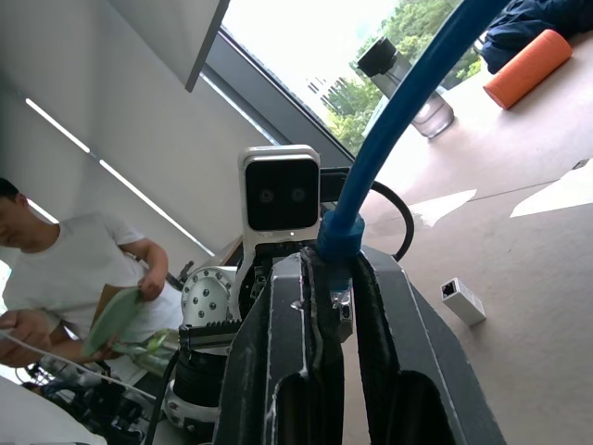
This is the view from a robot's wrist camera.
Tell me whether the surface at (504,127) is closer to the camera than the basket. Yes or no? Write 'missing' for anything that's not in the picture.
missing
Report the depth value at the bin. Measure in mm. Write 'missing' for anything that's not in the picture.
missing
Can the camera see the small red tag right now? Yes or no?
No.
